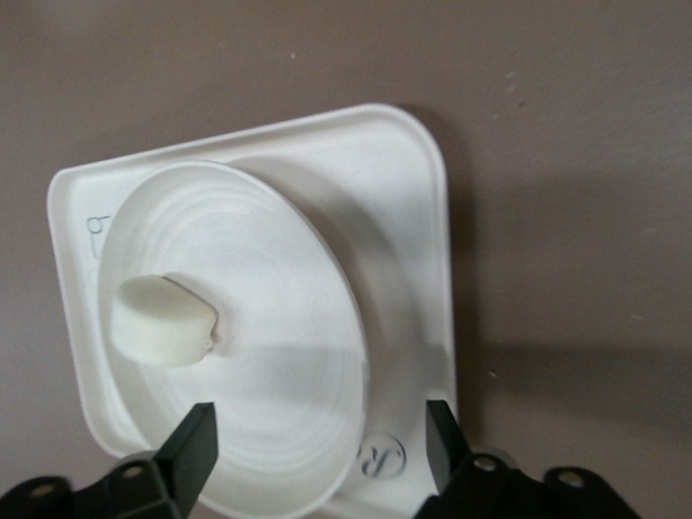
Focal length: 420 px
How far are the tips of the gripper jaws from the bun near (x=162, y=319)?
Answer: 11.4 cm
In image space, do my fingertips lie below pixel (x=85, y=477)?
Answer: No
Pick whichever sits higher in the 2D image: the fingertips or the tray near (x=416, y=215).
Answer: The tray near (x=416, y=215)
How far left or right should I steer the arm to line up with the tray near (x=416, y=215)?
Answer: 4.1 cm right
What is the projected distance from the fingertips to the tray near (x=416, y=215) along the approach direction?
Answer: 2.9 cm
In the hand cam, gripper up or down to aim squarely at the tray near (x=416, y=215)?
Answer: Up
